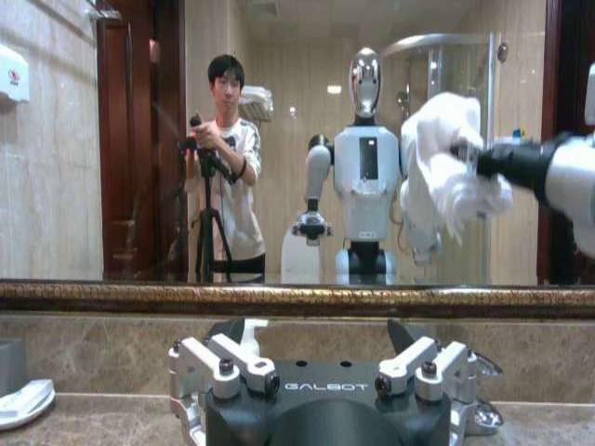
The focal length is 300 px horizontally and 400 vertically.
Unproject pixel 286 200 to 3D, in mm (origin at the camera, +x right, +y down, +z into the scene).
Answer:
(-127, -181, 2727)

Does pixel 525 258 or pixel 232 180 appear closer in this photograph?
pixel 232 180

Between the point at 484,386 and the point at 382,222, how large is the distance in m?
0.651

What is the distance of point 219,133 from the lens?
1.572 meters

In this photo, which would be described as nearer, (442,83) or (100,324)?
(100,324)

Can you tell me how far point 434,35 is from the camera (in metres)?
2.132

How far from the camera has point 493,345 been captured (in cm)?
56.8

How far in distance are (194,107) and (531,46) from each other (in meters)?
2.094

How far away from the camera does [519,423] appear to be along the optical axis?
52.3cm

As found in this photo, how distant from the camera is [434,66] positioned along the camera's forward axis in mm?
2178

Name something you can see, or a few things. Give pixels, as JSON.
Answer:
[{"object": "mirror", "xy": [112, 186]}, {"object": "towel", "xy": [446, 171]}]

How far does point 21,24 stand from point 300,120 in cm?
206.4

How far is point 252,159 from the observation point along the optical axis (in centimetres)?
150.4

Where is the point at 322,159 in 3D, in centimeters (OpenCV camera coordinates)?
(8.4, -20.0, 118.9)

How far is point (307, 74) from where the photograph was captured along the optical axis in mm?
2777

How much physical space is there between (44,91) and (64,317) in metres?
0.663

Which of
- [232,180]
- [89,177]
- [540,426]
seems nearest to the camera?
[540,426]

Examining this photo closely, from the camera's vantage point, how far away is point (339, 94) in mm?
2757
